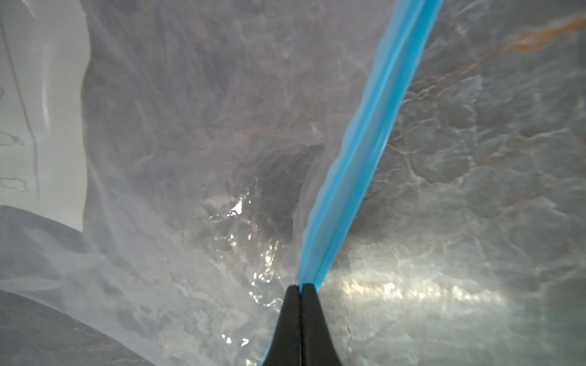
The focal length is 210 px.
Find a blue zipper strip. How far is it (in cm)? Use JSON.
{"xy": [416, 22], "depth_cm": 7.6}
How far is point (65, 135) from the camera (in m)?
0.114
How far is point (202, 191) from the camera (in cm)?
10.8
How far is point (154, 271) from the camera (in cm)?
12.5
